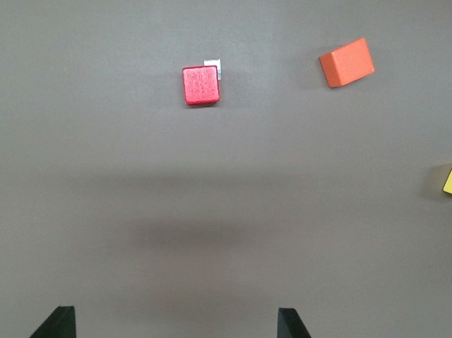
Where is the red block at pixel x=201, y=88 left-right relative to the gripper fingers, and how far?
13 millimetres to the right
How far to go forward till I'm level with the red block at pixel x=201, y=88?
334 millimetres
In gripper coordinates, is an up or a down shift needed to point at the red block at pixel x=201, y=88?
up
